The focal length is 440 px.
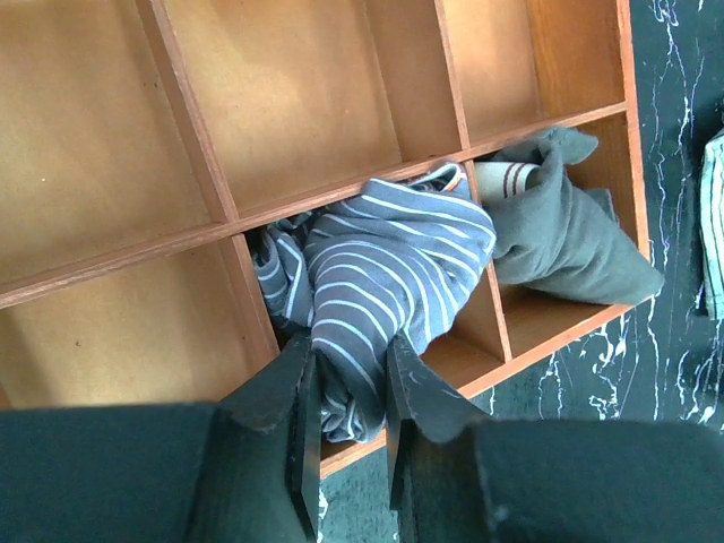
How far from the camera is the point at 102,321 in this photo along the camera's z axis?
0.507ft

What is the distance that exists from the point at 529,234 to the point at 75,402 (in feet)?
0.555

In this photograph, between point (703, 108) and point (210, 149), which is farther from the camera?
point (703, 108)

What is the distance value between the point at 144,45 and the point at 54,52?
0.085 ft

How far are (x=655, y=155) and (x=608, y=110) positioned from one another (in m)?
0.114

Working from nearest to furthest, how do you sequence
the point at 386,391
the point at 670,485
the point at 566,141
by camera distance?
the point at 670,485
the point at 386,391
the point at 566,141

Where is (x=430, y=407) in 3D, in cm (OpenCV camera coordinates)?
(1.2, 2.3, 7.8)

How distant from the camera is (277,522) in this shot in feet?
0.221

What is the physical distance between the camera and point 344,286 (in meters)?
0.131

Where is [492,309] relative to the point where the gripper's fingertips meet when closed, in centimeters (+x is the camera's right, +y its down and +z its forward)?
(5.2, -0.6, 2.1)

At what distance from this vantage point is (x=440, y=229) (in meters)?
0.142

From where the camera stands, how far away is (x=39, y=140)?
0.454 ft

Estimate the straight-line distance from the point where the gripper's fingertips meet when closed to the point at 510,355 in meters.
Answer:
0.068

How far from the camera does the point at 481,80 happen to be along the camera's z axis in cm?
19.8

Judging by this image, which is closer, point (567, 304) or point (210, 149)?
point (210, 149)

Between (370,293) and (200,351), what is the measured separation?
80 millimetres

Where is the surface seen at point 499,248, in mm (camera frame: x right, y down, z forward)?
(48, -10, 155)

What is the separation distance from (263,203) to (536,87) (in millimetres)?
142

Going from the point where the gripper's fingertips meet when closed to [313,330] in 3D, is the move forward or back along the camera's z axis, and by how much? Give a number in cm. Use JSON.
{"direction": "back", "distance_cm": 2.5}

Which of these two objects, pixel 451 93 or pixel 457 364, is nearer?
pixel 451 93

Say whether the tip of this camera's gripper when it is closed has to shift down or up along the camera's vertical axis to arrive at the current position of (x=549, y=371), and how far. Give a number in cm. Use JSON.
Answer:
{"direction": "down", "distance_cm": 3.6}

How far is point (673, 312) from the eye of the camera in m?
0.289

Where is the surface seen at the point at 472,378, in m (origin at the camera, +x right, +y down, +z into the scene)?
(0.042, 0.040, 0.172)

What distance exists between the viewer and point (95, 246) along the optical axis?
0.489 ft

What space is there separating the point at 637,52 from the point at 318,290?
0.234 m

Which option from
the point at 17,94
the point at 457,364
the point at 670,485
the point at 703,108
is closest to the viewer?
the point at 670,485

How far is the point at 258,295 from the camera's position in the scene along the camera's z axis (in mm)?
135
